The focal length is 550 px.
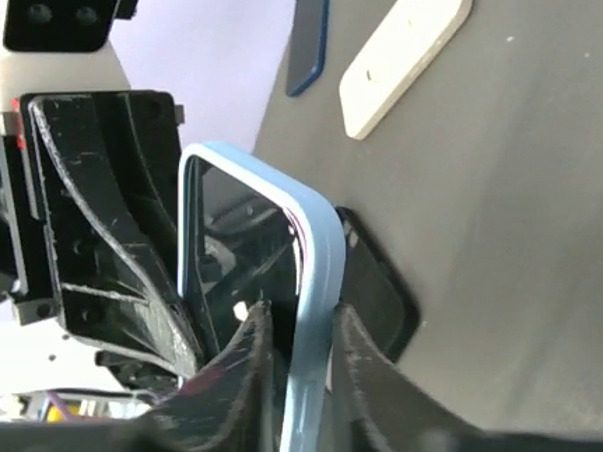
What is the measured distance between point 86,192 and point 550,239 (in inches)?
8.64

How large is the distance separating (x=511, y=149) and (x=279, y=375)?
0.764 ft

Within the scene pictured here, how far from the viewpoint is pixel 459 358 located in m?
0.314

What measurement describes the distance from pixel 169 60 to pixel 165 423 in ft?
2.227

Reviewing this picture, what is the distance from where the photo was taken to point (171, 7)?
0.672 meters

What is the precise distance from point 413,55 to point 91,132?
27.0 cm

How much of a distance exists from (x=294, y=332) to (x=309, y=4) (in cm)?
56.9

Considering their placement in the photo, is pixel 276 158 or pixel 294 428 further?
pixel 276 158

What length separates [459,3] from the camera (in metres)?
0.371

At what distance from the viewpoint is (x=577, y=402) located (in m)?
0.242

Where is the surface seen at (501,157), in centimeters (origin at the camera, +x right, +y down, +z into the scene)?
(11.8, -4.0, 31.9)

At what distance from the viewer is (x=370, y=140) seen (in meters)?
0.461

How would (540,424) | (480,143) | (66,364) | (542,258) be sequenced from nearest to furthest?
(540,424)
(542,258)
(480,143)
(66,364)

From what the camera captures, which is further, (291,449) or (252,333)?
(291,449)

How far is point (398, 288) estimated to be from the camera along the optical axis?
37.2 cm

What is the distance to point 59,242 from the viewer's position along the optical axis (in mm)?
225

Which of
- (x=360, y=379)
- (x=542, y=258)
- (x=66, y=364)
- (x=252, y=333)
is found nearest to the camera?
(x=360, y=379)

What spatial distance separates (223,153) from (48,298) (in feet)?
0.419

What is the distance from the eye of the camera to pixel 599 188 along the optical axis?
0.257 m

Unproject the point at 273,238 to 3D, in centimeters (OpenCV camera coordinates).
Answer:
(-0.7, 0.3, 14.3)

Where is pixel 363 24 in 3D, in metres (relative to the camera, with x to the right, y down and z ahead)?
(0.058, -0.190, 0.519)

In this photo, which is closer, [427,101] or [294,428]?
[294,428]

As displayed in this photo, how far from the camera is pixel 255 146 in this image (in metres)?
0.717
